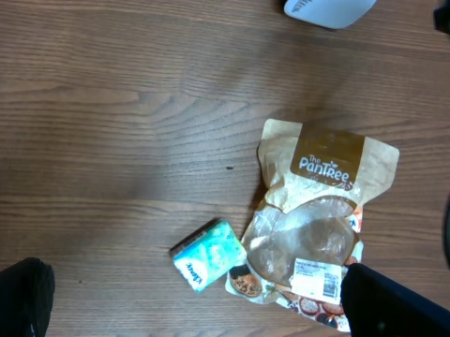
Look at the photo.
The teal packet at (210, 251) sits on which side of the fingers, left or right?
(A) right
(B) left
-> (A)
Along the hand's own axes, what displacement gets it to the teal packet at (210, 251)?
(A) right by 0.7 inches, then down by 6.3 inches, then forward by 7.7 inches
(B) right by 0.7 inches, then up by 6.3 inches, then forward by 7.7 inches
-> (A)
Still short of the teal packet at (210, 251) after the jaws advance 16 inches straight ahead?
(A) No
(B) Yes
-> (A)
